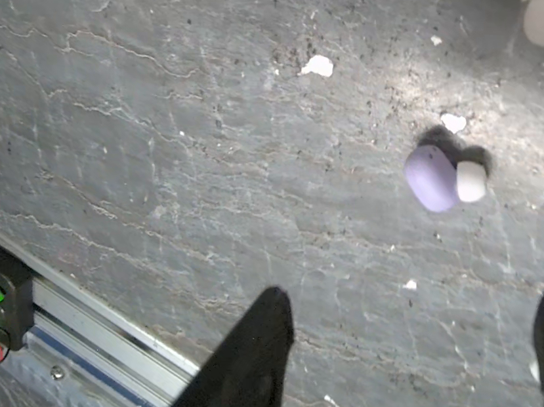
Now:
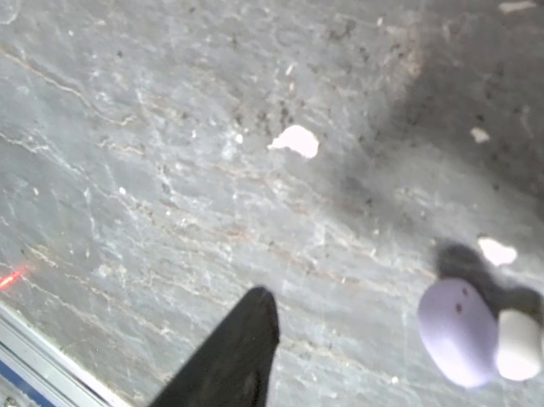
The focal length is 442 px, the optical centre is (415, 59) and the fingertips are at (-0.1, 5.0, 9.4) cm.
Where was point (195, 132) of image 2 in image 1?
[244, 72]
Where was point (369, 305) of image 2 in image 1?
[371, 187]
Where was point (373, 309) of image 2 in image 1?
[375, 189]
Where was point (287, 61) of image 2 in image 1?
[311, 9]
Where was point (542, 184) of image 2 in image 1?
[476, 67]
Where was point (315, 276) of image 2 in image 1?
[331, 172]
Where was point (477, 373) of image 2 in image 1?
[445, 200]
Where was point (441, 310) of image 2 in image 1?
[419, 159]
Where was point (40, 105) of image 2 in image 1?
[119, 73]
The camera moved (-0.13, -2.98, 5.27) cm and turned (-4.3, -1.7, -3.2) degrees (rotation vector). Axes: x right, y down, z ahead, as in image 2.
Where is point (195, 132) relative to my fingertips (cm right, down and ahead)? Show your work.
Match in image 1: (244, 72)
Lens distortion: small
With the camera's turn undone = (244, 72) rotated by (4.3, 1.7, 3.2) degrees = (259, 30)
Disparity in y = 30 - 132 = -102 px
Pixels from centre = 30 - 59 = -29 px
Depth = (focal length × move down - pixels from centre × move ahead) / disparity = (442 × (-2.98) - (-29) × 5.27) / (-102) = (-1317.16 - (-152.83)) / (-102) = -1164.33 / (-102) = 11.4 cm
Right of the camera = (x - centre x) × depth / focal length = (195 - 415) × 11.4 / 442 = -5.7 cm
Down from the camera = (y - centre y) × depth / focal length = (132 - 59) × 11.4 / 442 = 1.9 cm
From the fingertips = (right, down, depth) - fingertips = (-5.7, 1.9, 11.4) - (-0.1, 5.0, 9.4) = (-5.6, -3.1, 2.0) cm
Between the fingers? no
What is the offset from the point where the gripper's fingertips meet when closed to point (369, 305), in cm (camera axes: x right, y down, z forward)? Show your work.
Match in image 1: (371, 187)
Lens distortion: small
With the camera's turn undone = (371, 187) rotated by (4.3, 1.7, 3.2) degrees = (379, 149)
Disparity in y = 149 - 305 = -156 px
Pixels from centre = 149 - 59 = 90 px
Depth = (focal length × move down - pixels from centre × move ahead) / disparity = (442 × (-2.98) - 90 × 5.27) / (-156) = (-1317.16 - 474.3) / (-156) = -1791.46 / (-156) = 11.5 cm
Right of the camera ≈ -1.2 cm
Down from the camera ≈ 6.0 cm
From the fingertips = (right, down, depth) - fingertips = (-1.2, 6.0, 11.5) - (-0.1, 5.0, 9.4) = (-1.1, 1.0, 2.1) cm
Between the fingers? maybe
